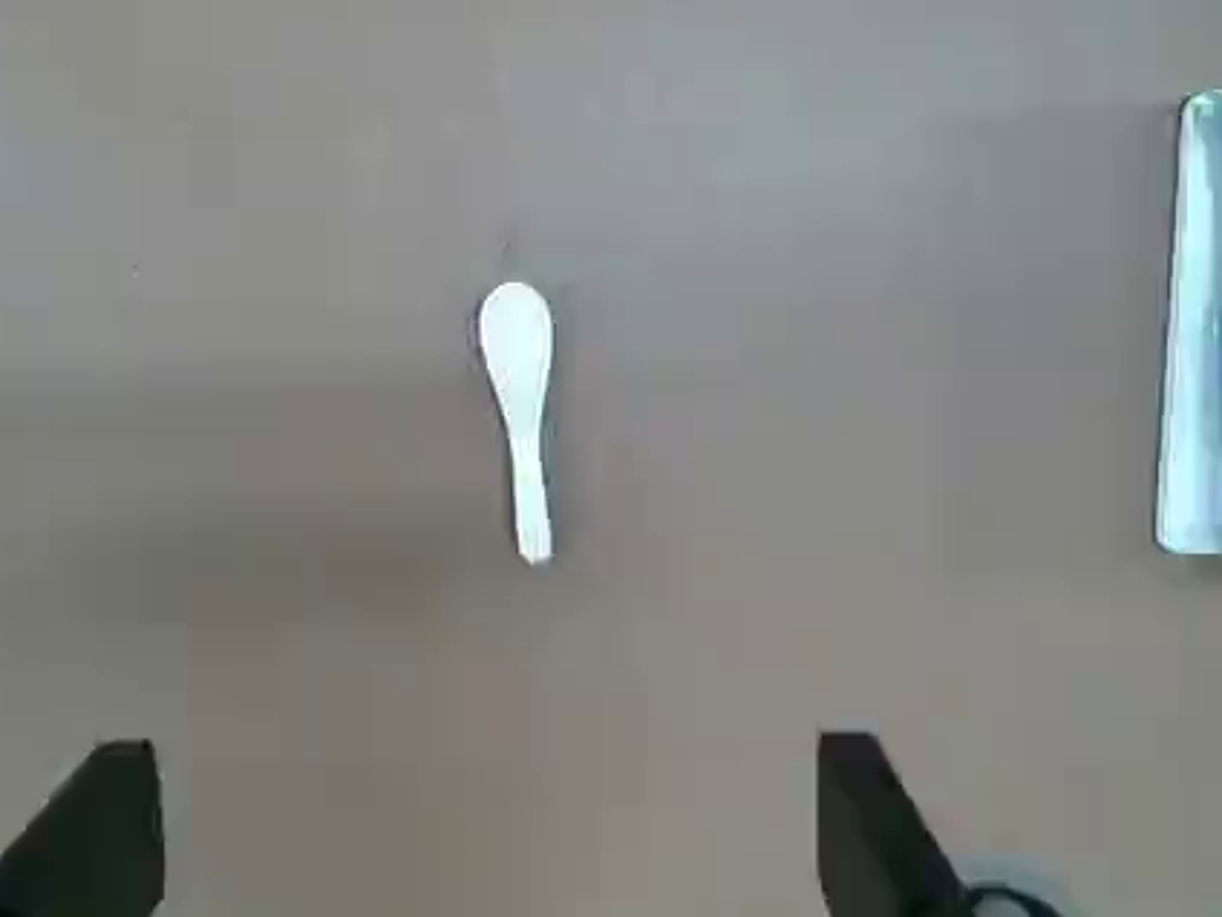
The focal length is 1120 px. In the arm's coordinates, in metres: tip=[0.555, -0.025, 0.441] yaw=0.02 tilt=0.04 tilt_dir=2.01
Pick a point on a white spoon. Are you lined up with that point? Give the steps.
White spoon: at (514, 315)
Spot straight below the gripper: (558, 387)
Offset right in the picture ~ -0.022 m
Offset up in the picture ~ 0.037 m
Picture right, in the arm's axes = (cos(yaw), sin(yaw)) = (cos(0.02), sin(0.02)) = (1.000, 0.020)
Picture up, in the arm's axes = (-sin(yaw), cos(yaw)) = (-0.020, 1.000)
Move = offset right * picture right + offset up * picture up = -0.022 * (1.000, 0.020) + 0.037 * (-0.020, 1.000) = (-0.023, 0.037) m
Target = tip + move = (0.555, -0.025) + (-0.023, 0.037) = (0.532, 0.012) m
Distance to move = sqrt((-0.023)**2 + 0.037**2) = 0.044 m
Lined up (within 0.02 m)? 0.044 >= 0.02, so no
